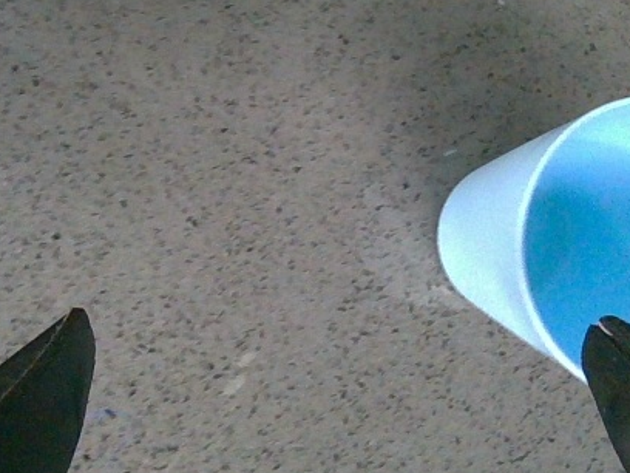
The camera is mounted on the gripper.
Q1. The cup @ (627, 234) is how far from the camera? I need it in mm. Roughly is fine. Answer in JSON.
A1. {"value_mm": 213}

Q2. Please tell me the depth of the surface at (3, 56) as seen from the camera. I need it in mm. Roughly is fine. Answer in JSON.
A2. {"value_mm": 208}

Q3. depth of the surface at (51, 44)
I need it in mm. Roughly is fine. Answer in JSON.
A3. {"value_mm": 211}

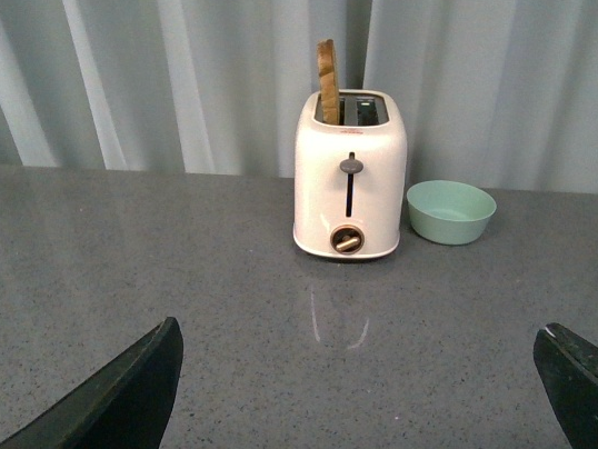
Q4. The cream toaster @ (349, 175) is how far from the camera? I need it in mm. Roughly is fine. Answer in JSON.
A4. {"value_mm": 476}

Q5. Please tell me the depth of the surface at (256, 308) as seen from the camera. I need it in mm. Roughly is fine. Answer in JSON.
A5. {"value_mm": 482}

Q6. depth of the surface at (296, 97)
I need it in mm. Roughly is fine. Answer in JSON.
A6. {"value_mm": 694}

